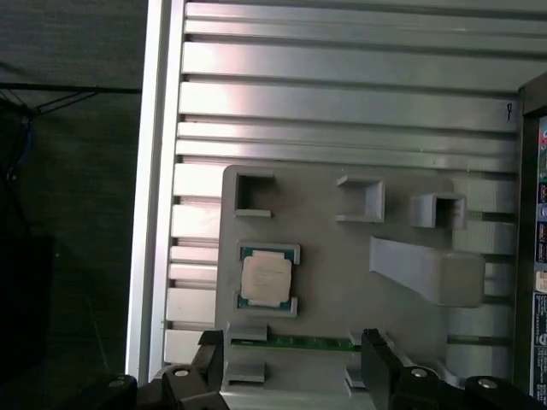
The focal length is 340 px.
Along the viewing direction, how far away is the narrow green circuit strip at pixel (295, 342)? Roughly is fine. ~0.30 m
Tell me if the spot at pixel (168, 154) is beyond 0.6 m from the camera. no
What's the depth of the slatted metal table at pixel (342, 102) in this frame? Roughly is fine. ~0.33 m
